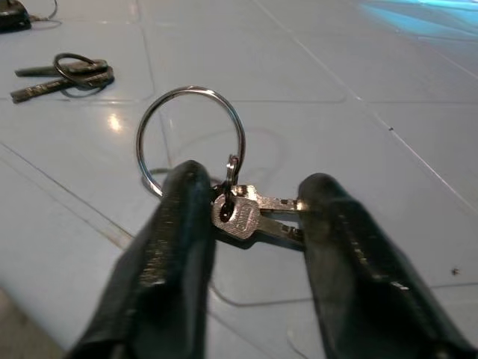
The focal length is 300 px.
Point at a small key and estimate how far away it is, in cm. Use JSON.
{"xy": [246, 191], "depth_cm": 11.4}
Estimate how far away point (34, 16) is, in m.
0.211
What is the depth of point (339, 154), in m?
0.137
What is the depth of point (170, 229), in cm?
7.8
